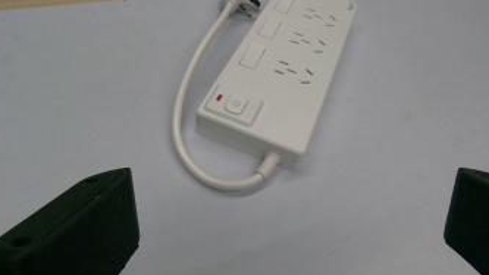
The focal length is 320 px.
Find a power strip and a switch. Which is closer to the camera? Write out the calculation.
Power strip: at (257, 112), depth ≈ 24.1 cm
Switch: at (256, 49), depth ≈ 27.7 cm
Compare the depths: 24.1 < 27.7
Closer to the camera: power strip
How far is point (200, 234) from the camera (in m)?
0.21
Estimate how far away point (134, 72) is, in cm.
27.4
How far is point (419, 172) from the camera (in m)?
0.27
